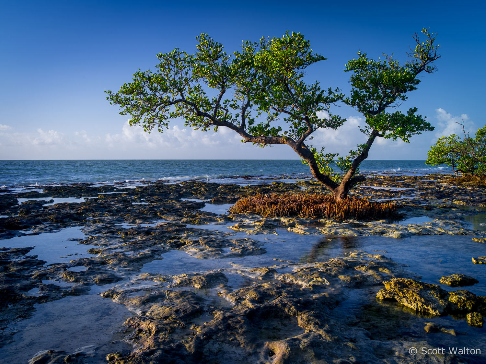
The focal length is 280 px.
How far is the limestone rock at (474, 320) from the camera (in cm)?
394.3
